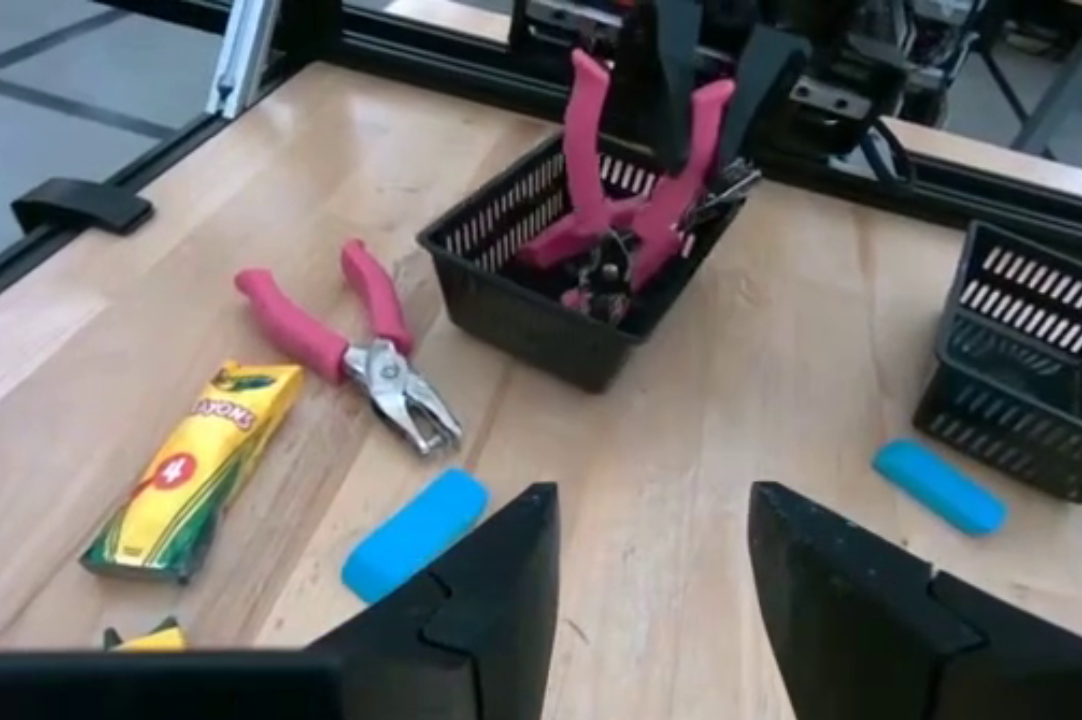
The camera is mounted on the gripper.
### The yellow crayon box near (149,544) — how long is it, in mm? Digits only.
93

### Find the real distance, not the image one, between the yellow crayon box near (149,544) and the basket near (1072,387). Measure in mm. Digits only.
468

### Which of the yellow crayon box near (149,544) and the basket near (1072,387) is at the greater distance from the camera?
basket

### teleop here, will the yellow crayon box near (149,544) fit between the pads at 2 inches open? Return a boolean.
true

